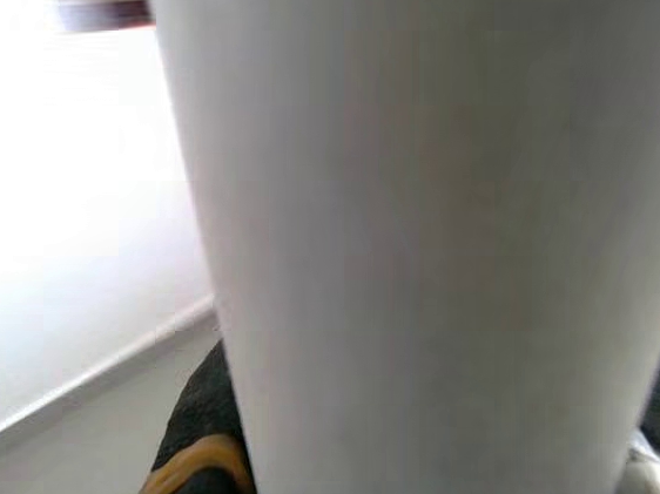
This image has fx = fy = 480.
Input: In three-dimensional space, how far apart are the leg seen at (438, 224) and point (451, 158) in centimetres?
Output: 0.6 cm.
Input: What distance separates the leg seen at (438, 224) from the camera in centimetres?
Output: 4.0 cm.
Input: Depth to point (541, 451), please. In centimetres, please.
Output: 4.9 cm.
Input: What's the camera depth reading for point (543, 42) in centimetres?
Output: 3.7 cm.
Input: How far from the camera would you say point (604, 332) is in centimetres?
Output: 4.5 cm.
